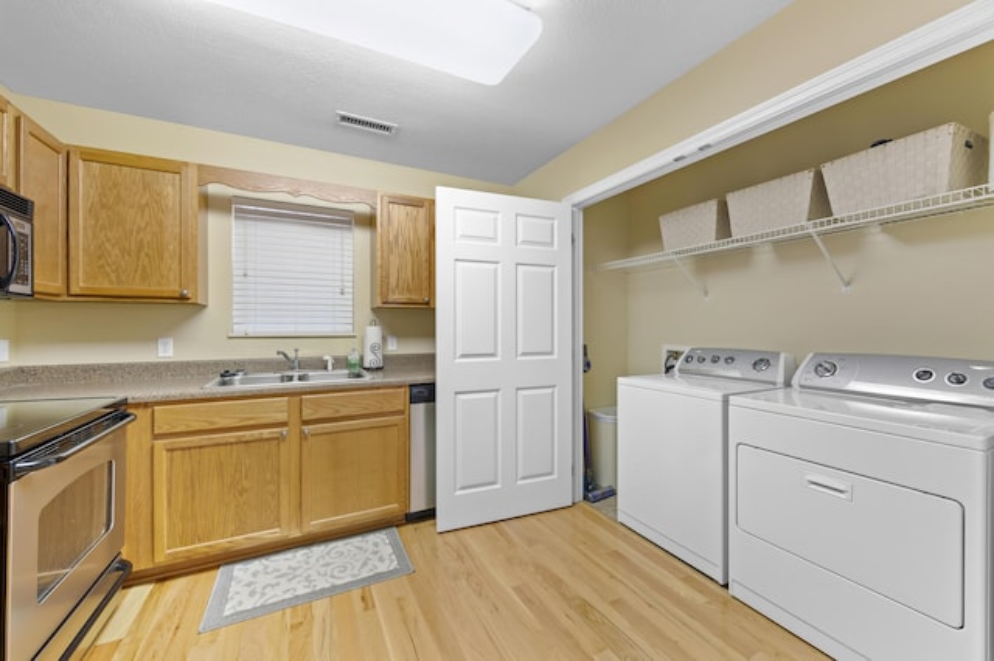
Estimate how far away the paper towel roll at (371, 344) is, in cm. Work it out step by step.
Edges: (373, 324), (373, 370)
Physical span ≈ 31.9 cm
Apparent span = 370 - 324 = 46 px
Focal length ≈ 410 px
Depth = focal length · physical span / apparent span = 410 · 31.9 / 46 = 284.3 cm
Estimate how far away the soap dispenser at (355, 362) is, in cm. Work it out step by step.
Edges: (353, 347), (354, 377)
Physical span ≈ 20.7 cm
Apparent span = √((354 - 353)² + (377 - 347)²) = 30 px
Depth = focal length · physical span / apparent span = 410 · 20.7 / 30 = 282.9 cm
